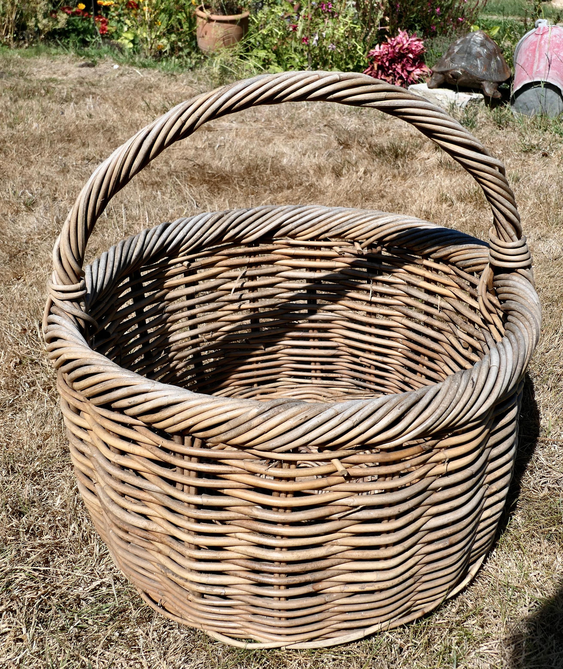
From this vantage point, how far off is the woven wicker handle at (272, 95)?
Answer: 1.087 metres.
